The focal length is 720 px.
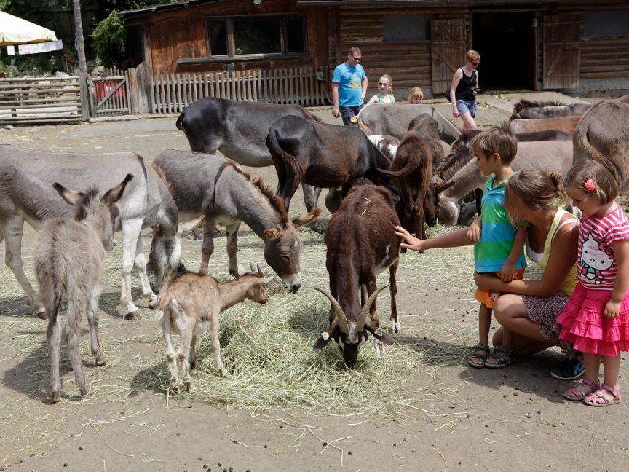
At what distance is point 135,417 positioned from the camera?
15.3ft

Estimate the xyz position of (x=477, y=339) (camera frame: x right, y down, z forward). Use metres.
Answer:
(1.34, 0.85, 5.91)

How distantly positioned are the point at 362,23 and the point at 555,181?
1703 cm

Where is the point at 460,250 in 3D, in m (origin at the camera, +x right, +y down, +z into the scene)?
(1.78, 0.18, 8.79)

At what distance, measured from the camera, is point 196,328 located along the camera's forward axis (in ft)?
16.3

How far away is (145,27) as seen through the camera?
2021 centimetres

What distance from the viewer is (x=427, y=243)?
5.32m

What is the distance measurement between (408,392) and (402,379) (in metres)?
0.16

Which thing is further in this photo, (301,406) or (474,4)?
(474,4)

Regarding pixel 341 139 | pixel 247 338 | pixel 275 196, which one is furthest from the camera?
pixel 341 139

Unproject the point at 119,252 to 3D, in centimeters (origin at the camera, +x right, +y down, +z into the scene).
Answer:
(-250, 21, 914)

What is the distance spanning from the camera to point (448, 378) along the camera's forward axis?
16.9 feet

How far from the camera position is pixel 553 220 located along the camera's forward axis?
16.1 ft

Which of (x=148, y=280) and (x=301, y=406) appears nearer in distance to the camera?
(x=301, y=406)

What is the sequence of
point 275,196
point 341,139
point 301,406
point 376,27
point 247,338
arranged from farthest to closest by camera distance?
point 376,27
point 341,139
point 275,196
point 247,338
point 301,406

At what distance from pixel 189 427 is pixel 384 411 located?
4.13ft

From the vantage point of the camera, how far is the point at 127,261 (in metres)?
6.80

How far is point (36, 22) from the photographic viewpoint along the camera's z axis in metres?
32.1

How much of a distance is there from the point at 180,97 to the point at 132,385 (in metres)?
16.1

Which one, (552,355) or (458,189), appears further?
(458,189)

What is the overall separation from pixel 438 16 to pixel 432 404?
718 inches

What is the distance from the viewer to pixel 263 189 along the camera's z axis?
7.07 m

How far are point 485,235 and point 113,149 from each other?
11485 mm
